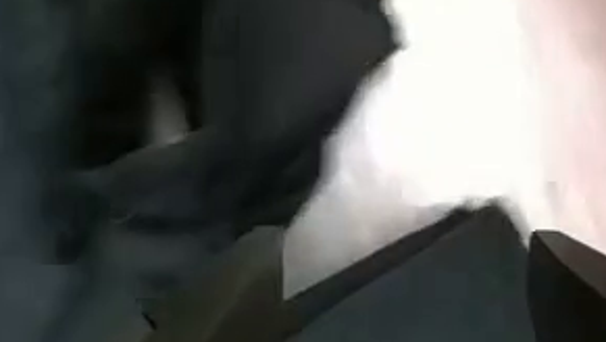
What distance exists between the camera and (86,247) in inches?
8.66

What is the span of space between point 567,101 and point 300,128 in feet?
0.369

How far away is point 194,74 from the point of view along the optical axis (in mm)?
227

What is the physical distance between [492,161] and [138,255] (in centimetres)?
13.6

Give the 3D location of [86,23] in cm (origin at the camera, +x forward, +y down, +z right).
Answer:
(22.2, -4.8, -7.0)

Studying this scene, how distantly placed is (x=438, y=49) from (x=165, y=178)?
12.0 centimetres

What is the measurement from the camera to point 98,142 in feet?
0.732

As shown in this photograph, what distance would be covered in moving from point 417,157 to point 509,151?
36 millimetres

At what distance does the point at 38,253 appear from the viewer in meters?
0.220

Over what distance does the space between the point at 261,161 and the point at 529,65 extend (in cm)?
11.8

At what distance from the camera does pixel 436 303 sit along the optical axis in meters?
0.228

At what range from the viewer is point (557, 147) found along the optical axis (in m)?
0.259

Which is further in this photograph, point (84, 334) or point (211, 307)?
point (84, 334)

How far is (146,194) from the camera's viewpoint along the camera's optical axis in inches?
8.60

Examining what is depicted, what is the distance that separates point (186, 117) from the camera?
23.0cm

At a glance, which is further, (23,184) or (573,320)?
(23,184)

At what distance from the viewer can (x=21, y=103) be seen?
8.69 inches

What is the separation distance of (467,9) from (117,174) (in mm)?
149

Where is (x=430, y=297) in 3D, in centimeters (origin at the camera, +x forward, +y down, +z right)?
(22.8, 4.2, 4.3)

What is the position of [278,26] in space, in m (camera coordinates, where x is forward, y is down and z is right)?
(0.223, -0.048, -0.008)

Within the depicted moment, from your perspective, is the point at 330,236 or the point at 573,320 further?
the point at 330,236
